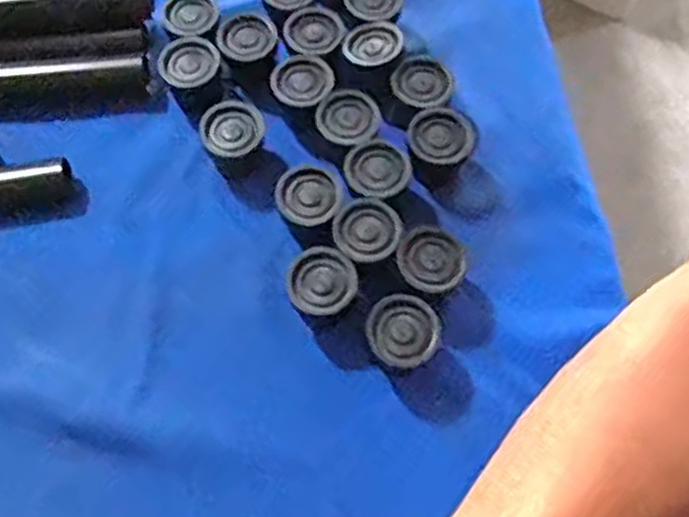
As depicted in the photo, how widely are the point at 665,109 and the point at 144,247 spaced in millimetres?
1083

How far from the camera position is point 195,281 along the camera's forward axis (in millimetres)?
407

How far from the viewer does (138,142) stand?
44.0 cm

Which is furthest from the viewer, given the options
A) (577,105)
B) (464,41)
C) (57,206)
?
(577,105)

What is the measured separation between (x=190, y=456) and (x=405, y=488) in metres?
0.105

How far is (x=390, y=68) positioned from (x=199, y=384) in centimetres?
20.1

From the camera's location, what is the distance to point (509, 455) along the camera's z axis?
0.341m

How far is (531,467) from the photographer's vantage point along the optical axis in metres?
0.332

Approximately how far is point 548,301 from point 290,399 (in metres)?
0.145

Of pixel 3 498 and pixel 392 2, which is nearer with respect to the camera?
pixel 3 498

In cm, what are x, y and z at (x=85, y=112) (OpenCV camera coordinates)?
(-15.6, -8.8, 44.3)

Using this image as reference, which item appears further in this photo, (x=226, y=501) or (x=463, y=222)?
(x=463, y=222)

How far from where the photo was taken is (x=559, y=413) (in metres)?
0.341

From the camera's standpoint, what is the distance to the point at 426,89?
423 millimetres

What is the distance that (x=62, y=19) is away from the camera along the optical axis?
1.428ft

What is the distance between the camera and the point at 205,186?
1.419 ft

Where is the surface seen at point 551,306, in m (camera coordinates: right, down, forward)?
(0.109, 0.024, 0.407)

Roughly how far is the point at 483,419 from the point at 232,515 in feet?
0.428

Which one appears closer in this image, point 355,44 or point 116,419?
point 116,419

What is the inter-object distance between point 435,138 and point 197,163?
5.46 inches

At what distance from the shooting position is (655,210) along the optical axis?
1165mm

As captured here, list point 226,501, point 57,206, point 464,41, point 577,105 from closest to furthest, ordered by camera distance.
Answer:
point 226,501
point 57,206
point 464,41
point 577,105

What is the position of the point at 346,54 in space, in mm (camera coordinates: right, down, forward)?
(1, -118, 429)
